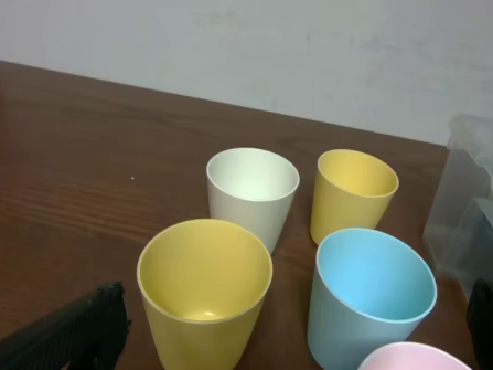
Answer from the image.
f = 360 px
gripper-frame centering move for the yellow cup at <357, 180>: 0.069 meters right and 0.096 meters down
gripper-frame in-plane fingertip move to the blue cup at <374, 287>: 0.064 meters right and 0.125 meters down
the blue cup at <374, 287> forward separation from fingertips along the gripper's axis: 0.133 meters
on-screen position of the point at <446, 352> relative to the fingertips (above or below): below
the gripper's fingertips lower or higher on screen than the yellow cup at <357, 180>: lower
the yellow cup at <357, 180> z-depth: 0.365 meters
